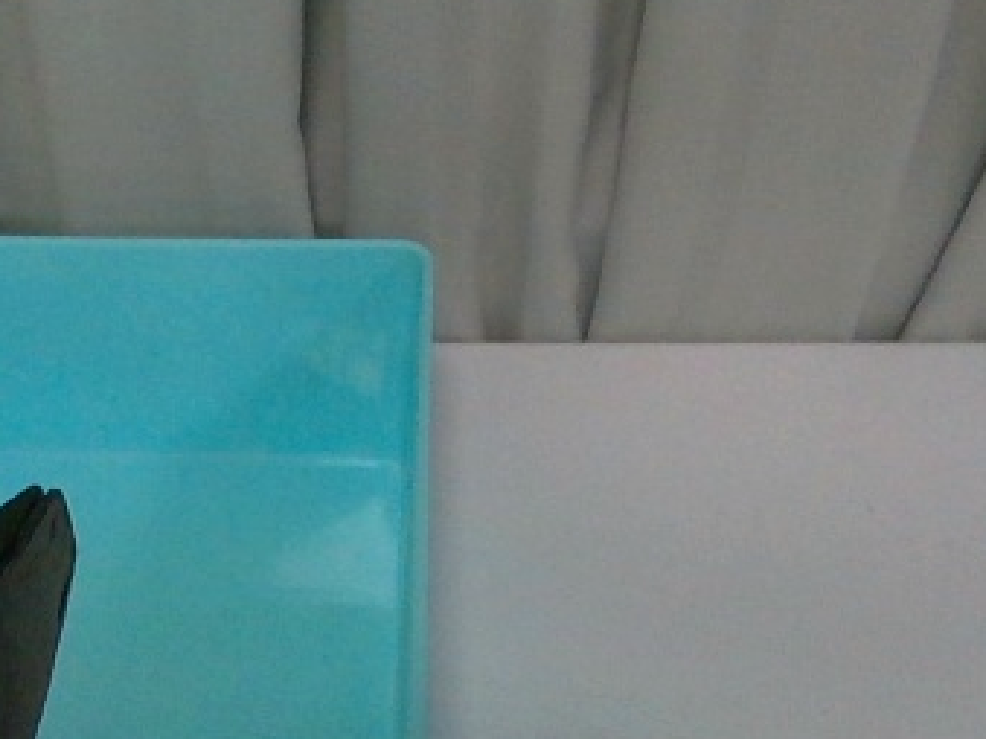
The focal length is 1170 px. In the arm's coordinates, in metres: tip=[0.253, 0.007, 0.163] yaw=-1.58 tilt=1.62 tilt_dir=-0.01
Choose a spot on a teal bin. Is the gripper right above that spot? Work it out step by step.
Teal bin: at (359, 411)
Going straight down, the gripper lands: below the image
Error right in the image ≈ -0.026 m
Error up in the image ≈ 0.305 m
Image right, in the arm's axes = (cos(yaw), sin(yaw)) = (cos(-1.58), sin(-1.58)) = (-0.009, -1.000)
Image up, in the arm's axes = (-sin(yaw), cos(yaw)) = (1.000, -0.009)
Move = error right × image right + error up × image up = -0.026 × (-0.009, -1.000) + 0.305 × (1.000, -0.009) = (0.305, 0.023) m
Target = tip + move = (0.253, 0.007) + (0.305, 0.023) = (0.558, 0.030) m
Length of the move = √(0.305² + 0.023²) = 0.306 m
Lined up (within 0.02 m)? 0.306 ≥ 0.02, so no
